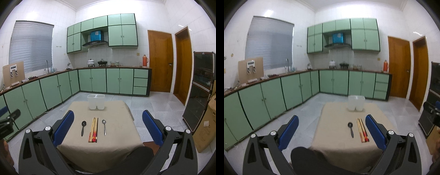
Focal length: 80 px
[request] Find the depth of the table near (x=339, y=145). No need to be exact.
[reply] 0.4 meters
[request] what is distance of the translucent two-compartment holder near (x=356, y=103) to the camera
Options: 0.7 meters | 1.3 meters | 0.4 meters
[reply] 0.7 meters
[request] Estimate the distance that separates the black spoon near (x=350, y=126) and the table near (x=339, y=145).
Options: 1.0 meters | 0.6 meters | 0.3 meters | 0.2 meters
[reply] 0.2 meters
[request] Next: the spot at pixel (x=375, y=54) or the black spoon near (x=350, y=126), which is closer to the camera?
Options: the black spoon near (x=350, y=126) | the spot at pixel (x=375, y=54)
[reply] the black spoon near (x=350, y=126)
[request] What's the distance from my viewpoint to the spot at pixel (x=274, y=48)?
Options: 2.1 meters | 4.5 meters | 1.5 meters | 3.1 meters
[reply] 1.5 meters
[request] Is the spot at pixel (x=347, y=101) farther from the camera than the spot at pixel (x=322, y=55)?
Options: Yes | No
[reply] No
